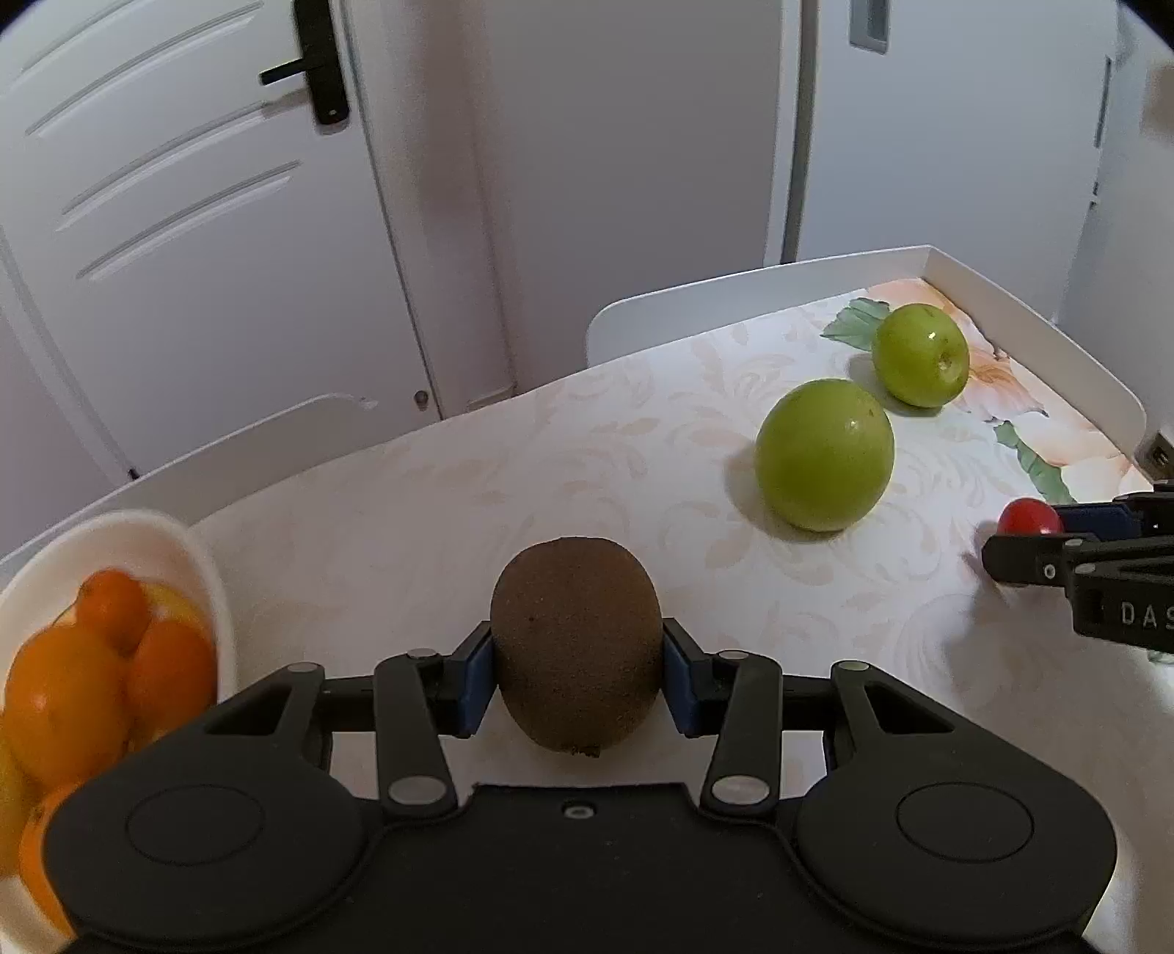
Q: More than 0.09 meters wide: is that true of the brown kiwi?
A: nope
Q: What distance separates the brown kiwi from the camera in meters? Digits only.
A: 0.130
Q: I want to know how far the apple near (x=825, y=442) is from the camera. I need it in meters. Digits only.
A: 0.166
